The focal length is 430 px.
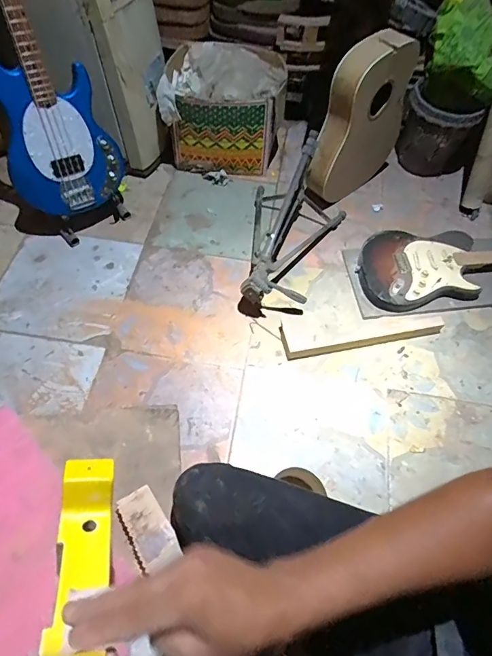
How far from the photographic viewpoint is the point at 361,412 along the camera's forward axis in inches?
45.42

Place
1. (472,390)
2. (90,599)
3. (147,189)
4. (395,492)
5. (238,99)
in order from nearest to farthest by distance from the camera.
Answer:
(90,599), (395,492), (472,390), (238,99), (147,189)

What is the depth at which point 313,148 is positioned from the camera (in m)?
1.29

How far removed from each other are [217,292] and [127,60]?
73.2 centimetres

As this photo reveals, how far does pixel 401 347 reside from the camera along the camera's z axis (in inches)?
49.42

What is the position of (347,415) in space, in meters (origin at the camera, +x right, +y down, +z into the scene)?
(0.272, 0.235, 1.142)

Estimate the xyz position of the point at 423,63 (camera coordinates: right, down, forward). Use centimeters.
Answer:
(59.7, -88.9, 143.4)

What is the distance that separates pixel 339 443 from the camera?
1099mm

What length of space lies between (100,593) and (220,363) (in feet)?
2.90

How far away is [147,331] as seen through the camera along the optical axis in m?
1.25

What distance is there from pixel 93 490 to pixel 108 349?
0.85 metres

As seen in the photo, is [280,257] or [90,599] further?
[280,257]

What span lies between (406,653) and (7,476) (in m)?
0.56

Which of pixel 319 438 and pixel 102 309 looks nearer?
pixel 319 438

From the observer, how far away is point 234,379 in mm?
1189

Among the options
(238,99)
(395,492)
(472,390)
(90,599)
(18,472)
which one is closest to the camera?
(90,599)

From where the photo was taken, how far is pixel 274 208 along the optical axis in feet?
4.89

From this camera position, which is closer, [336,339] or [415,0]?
[336,339]

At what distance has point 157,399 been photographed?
3.802 ft

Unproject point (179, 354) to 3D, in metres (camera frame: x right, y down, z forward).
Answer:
(-0.188, 0.074, 1.208)

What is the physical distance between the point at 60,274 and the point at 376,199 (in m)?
1.15

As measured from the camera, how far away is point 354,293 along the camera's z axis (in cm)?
132.7

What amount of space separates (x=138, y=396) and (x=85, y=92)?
86.7cm
